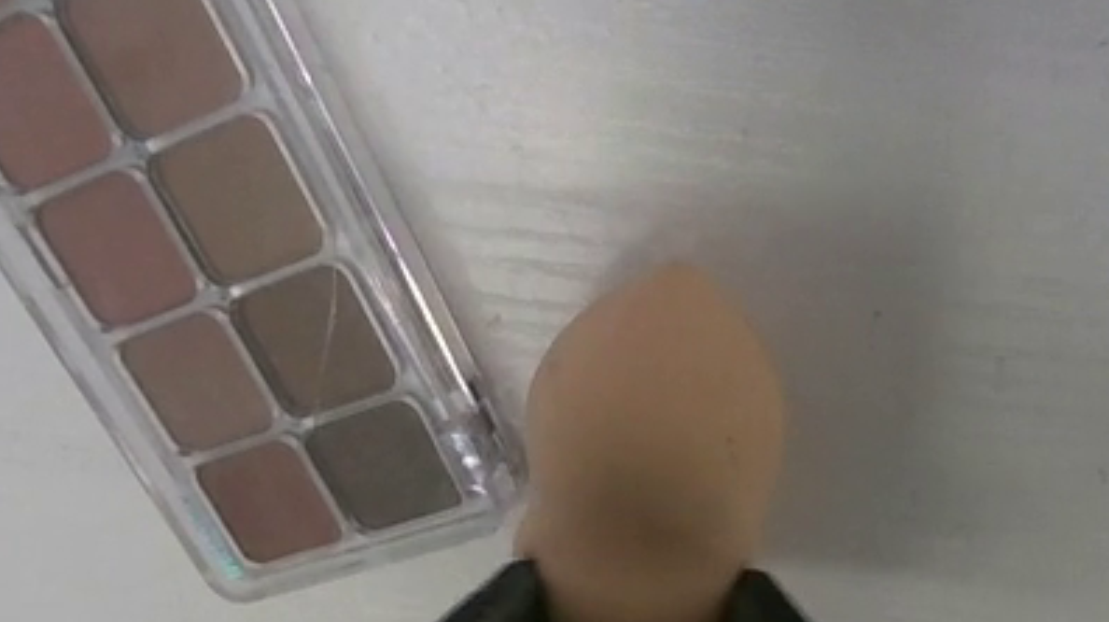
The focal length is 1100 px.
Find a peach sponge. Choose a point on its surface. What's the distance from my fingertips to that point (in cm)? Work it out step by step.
Where the fingertips would meet: at (640, 588), depth ≈ 14.9 cm
Peach sponge: at (651, 449), depth ≈ 12.5 cm
Ahead = object depth - fingertip depth = 12.5 - 14.9 = -2.4 cm
Right of the fingertips ≈ 0.2 cm
Down from the fingertips ≈ -1.8 cm
Total distance = √(ahead² + right² + down²) = √((-2.4)² + 0.2² + (-1.8)²) = 3.0 cm
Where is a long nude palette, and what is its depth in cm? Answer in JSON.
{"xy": [135, 141], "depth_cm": 14.3}
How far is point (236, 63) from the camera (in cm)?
13.6
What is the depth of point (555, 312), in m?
0.150
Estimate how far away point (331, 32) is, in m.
0.136
